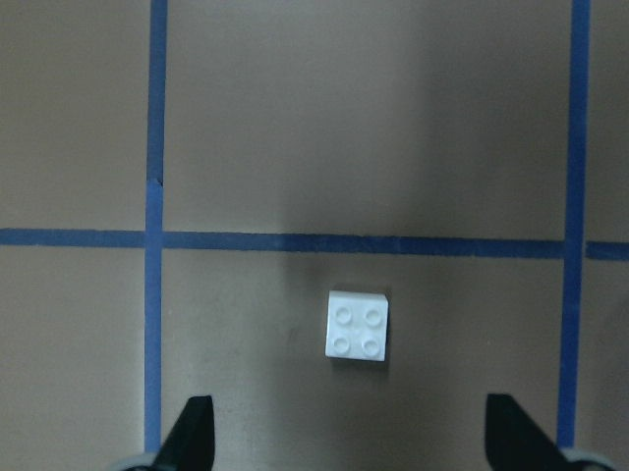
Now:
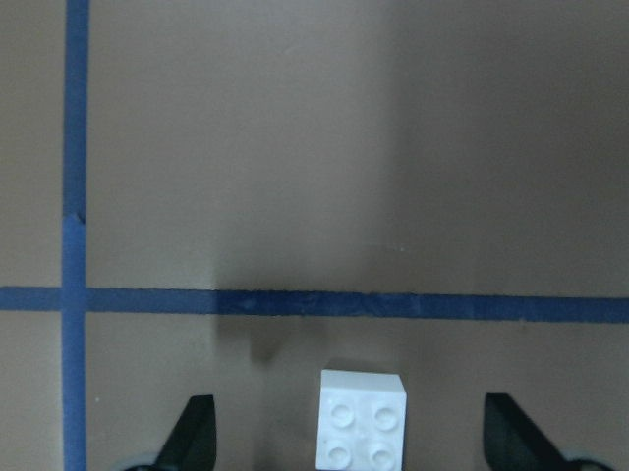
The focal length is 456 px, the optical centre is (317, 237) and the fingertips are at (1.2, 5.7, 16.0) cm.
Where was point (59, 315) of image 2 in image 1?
[143, 251]
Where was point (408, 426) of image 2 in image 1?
[391, 331]
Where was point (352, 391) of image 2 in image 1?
[351, 299]
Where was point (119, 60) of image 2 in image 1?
[188, 69]
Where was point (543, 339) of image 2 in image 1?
[488, 269]
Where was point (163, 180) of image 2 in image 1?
[219, 155]
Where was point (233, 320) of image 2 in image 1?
[268, 255]
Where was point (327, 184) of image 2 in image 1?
[334, 159]
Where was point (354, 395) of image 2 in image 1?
[352, 302]
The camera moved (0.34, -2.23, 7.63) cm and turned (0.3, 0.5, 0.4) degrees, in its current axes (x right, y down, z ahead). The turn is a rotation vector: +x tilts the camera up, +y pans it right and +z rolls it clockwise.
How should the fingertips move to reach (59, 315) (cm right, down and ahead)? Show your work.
In image 1: (143, 251)
Lens distortion: small
With the camera's turn undone = (143, 251) rotated by (-0.3, -0.5, -0.4) degrees = (139, 255)
Shift in x = 139 - 59 = 80 px
Pixels from centre = 139 - 317 = -178 px
Depth = (focal length * move right - pixels from centre * move ahead) / shift = (456 * 0.34 - (-178) * 7.63) / 80 = (155.04 - (-1358.14)) / 80 = 1513.18 / 80 = 18.9 cm
Right of the camera = (x - centre x) * depth / focal length = (59 - 317) * 18.9 / 456 = -10.7 cm
Down from the camera = (y - centre y) * depth / focal length = (315 - 237) * 18.9 / 456 = 3.2 cm
From the fingertips = (right, down, depth) - fingertips = (-10.7, 3.2, 18.9) - (1.2, 5.7, 16.0) = (-11.9, -2.5, 2.9) cm
Between the fingers? no
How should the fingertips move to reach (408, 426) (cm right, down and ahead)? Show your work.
In image 1: (391, 331)
Lens distortion: small
With the camera's turn undone = (391, 331) rotated by (-0.3, -0.5, -0.4) degrees = (388, 333)
Shift in y = 333 - 426 = -93 px
Pixels from centre = 333 - 237 = 96 px
Depth = (focal length * move down - pixels from centre * move ahead) / shift = (456 * (-2.23) - 96 * 7.63) / (-93) = (-1016.88 - 732.48) / (-93) = -1749.36 / (-93) = 18.8 cm
Right of the camera = (x - centre x) * depth / focal length = (408 - 317) * 18.8 / 456 = 3.8 cm
Down from the camera = (y - centre y) * depth / focal length = (426 - 237) * 18.8 / 456 = 7.8 cm
From the fingertips = (right, down, depth) - fingertips = (3.8, 7.8, 18.8) - (1.2, 5.7, 16.0) = (2.6, 2.1, 2.8) cm
Between the fingers? no
